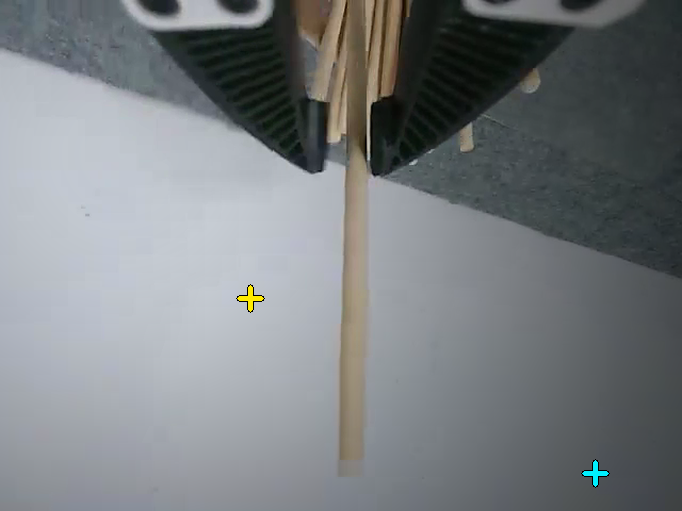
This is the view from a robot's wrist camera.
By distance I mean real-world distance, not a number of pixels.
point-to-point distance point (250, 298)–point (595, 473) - 289 millimeters
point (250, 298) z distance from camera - 356 millimeters
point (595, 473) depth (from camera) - 360 millimeters
